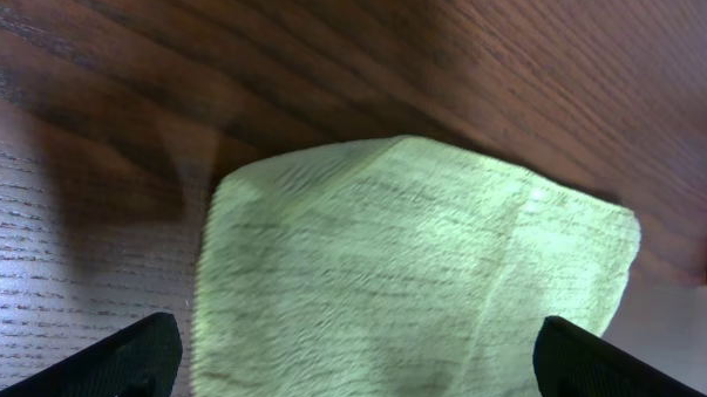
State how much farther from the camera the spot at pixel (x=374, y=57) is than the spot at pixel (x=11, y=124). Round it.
0.05m.
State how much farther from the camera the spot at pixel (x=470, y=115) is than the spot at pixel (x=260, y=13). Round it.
0.06m.
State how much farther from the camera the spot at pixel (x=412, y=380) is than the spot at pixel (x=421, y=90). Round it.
0.03m.
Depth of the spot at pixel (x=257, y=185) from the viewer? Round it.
0.13m.
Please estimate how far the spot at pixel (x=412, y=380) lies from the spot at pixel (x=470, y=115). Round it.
0.13m.
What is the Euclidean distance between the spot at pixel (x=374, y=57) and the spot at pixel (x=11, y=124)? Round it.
0.11m.
